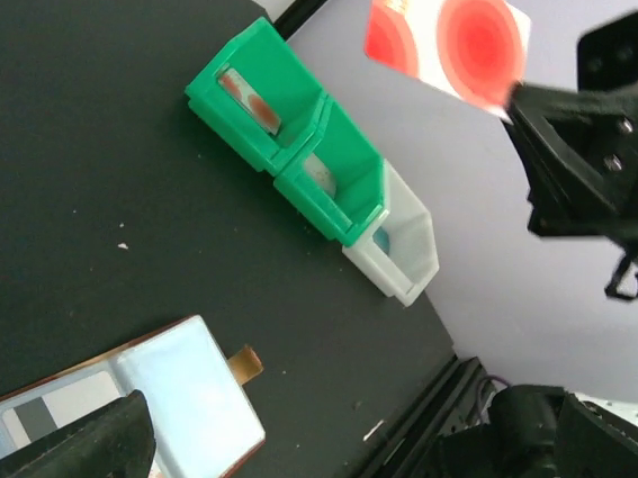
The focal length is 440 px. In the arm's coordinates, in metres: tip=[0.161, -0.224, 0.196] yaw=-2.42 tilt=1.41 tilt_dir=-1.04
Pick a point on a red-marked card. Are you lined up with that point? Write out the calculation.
Red-marked card: pixel (459, 44)
Where the gripper would land if lowered straight down: below the picture
Error right in the picture ≈ -0.002 m
Error up in the picture ≈ 0.156 m
Picture right, in the arm's axes = (cos(yaw), sin(yaw)) = (cos(-2.42), sin(-2.42)) = (-0.751, -0.661)
Picture up, in the arm's axes = (-sin(yaw), cos(yaw)) = (0.661, -0.751)
Move = error right · picture right + error up · picture up = -0.002 · (-0.751, -0.661) + 0.156 · (0.661, -0.751) = (0.105, -0.116) m
New position = tip + move = (0.161, -0.224) + (0.105, -0.116) = (0.266, -0.340) m
Distance to move = √(0.105² + (-0.116)²) = 0.156 m
Lined up (within 0.02 m)? 0.156 ≥ 0.02, so no
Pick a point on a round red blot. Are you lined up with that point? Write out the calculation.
Round red blot: pixel (477, 30)
Where the gripper would land if lowered straight down: below the picture
Error right in the picture ≈ 0.001 m
Error up in the picture ≈ 0.166 m
Picture right, in the arm's axes = (cos(yaw), sin(yaw)) = (cos(-2.42), sin(-2.42)) = (-0.751, -0.661)
Picture up, in the arm's axes = (-sin(yaw), cos(yaw)) = (0.661, -0.751)
Move = error right · picture right + error up · picture up = 0.001 · (-0.751, -0.661) + 0.166 · (0.661, -0.751) = (0.109, -0.125) m
New position = tip + move = (0.161, -0.224) + (0.109, -0.125) = (0.270, -0.349) m
Distance to move = √(0.109² + (-0.125)²) = 0.166 m
Lined up (within 0.02 m)? 0.166 ≥ 0.02, so no
